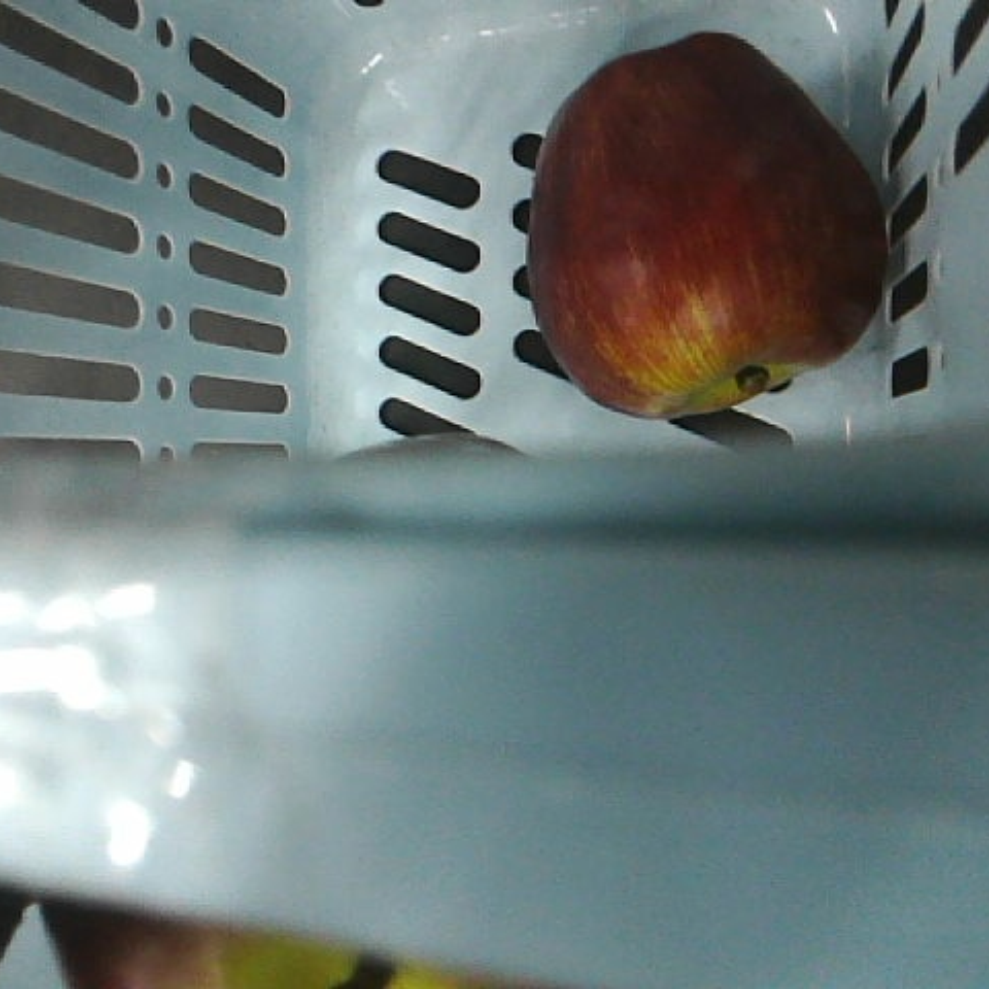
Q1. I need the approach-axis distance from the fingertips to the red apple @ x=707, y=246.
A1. About 109 mm.

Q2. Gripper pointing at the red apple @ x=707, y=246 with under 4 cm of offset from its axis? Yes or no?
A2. No.

